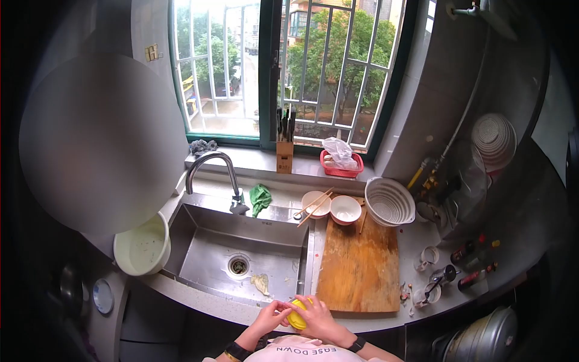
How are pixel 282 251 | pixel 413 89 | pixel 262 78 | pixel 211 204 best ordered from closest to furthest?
pixel 413 89, pixel 262 78, pixel 211 204, pixel 282 251

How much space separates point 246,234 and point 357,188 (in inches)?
24.09

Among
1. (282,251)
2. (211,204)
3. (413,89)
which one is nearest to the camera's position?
(413,89)

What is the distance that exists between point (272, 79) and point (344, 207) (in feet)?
1.984

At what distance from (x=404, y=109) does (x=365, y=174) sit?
38.4 cm

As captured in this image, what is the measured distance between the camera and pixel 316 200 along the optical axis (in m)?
0.782

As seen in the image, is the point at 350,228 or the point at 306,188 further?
the point at 306,188

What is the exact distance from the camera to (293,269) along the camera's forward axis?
0.812 m

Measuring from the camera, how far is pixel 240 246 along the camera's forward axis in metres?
0.874

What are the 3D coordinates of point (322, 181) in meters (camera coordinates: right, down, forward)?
(0.114, 0.034, 0.873)

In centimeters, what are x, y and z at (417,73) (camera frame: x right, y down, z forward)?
(42.9, -36.6, 49.4)

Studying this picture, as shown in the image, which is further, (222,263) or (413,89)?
(222,263)

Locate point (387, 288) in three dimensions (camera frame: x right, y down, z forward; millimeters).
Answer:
(323, 415, 526)

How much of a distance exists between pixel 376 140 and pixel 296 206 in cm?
49.0

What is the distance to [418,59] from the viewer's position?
0.465 meters

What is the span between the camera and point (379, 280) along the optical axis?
550 mm

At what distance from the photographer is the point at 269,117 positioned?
2.697 feet

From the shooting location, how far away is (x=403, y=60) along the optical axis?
0.553 m

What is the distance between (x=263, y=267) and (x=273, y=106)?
0.767 meters

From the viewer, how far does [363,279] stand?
55.7cm

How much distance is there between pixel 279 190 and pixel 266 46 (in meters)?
0.649

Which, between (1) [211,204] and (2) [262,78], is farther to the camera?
(1) [211,204]

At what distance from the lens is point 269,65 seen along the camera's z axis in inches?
25.16
